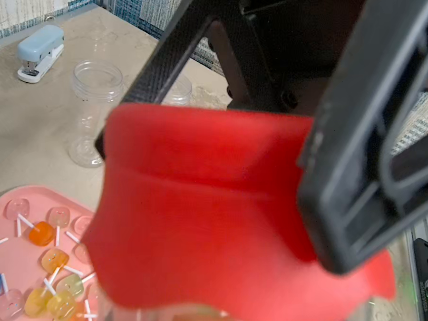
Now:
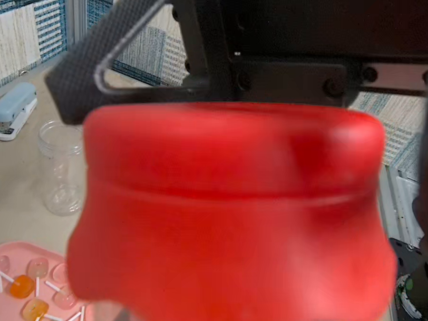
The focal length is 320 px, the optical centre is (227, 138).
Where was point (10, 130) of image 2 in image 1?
[34, 72]
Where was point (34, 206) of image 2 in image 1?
[57, 153]
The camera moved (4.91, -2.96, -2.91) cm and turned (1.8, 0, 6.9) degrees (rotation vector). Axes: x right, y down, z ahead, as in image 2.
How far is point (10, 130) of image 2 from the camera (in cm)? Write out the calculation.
Same point in image 1: (34, 72)
Lens distortion: small, but non-square pixels can throw off triangulation
Estimated depth ≈ 50.1 cm
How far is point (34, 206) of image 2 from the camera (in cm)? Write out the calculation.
Same point in image 1: (57, 153)
Lens distortion: small, but non-square pixels can throw off triangulation
Estimated depth ≈ 43.1 cm
